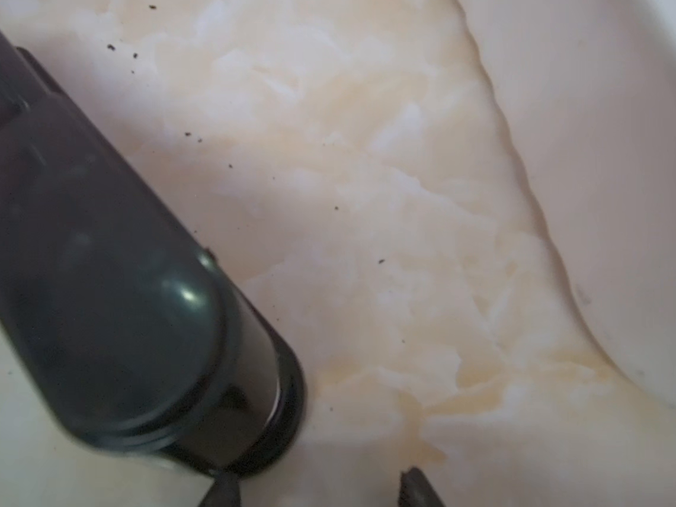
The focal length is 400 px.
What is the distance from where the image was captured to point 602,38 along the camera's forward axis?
0.270ft

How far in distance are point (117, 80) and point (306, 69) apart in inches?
2.64

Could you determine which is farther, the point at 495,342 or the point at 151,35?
the point at 151,35

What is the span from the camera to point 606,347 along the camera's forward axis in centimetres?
10.6

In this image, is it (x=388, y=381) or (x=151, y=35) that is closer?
(x=388, y=381)

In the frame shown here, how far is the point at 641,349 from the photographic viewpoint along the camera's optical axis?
9.4 cm

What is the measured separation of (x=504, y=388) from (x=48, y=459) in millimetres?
121

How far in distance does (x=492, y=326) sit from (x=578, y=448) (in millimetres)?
35

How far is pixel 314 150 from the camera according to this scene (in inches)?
5.21

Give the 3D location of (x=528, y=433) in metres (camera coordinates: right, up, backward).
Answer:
(0.050, -0.045, -0.106)

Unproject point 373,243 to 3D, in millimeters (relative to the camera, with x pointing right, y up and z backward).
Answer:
(10, 3, -122)

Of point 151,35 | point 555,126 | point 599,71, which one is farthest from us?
point 151,35

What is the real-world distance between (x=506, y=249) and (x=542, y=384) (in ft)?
0.123

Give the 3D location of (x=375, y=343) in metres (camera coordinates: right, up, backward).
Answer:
(0.010, -0.024, -0.112)

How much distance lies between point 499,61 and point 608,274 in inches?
2.75

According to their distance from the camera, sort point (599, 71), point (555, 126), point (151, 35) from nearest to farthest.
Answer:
point (599, 71)
point (555, 126)
point (151, 35)

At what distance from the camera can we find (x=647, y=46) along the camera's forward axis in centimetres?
7.2

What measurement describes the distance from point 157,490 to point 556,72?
0.138m

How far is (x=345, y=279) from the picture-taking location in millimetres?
117

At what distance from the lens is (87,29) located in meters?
0.147

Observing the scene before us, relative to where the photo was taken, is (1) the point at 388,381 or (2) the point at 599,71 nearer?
(2) the point at 599,71

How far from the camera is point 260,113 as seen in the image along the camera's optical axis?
13.6 cm

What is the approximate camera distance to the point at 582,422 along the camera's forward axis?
108mm
